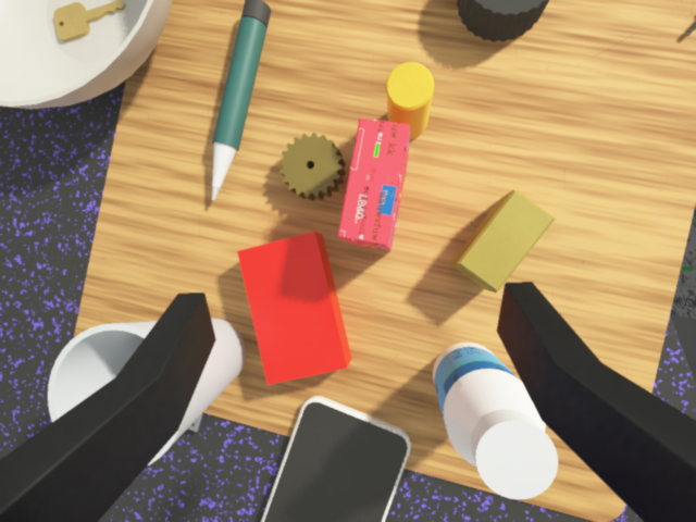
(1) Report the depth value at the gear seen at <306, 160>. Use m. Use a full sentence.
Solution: The camera sees the gear seen at <306, 160> at a depth of 0.275 meters.
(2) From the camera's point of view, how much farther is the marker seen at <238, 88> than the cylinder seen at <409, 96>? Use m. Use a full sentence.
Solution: The depth of the marker seen at <238, 88> minus the depth of the cylinder seen at <409, 96> comes out to 0.054 meters.
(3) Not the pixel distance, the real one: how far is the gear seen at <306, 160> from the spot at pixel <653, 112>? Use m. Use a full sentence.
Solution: The distance of the gear seen at <306, 160> from the spot at pixel <653, 112> is about 0.224 meters.
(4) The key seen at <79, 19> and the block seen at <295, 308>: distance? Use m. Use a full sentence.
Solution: The distance separating the key seen at <79, 19> and the block seen at <295, 308> is roughly 0.270 meters.
